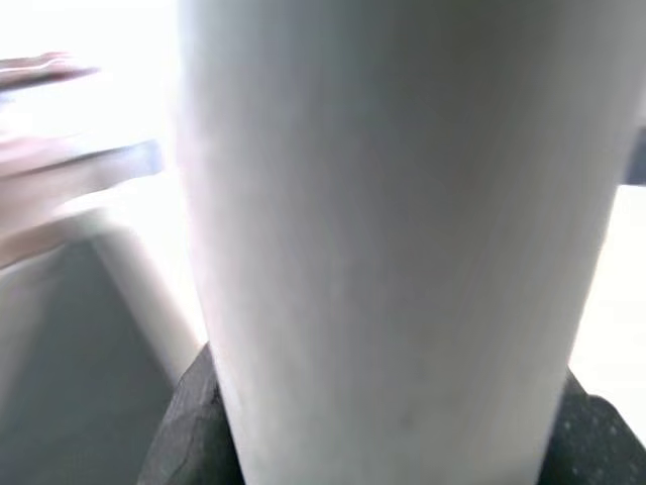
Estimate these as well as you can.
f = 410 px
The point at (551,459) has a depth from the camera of 6.1 cm.
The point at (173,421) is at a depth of 6.3 cm.
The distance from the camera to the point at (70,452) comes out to 21.5 cm.
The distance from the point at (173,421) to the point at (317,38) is 5.8 cm.
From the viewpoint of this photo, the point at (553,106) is 3.9 cm away.
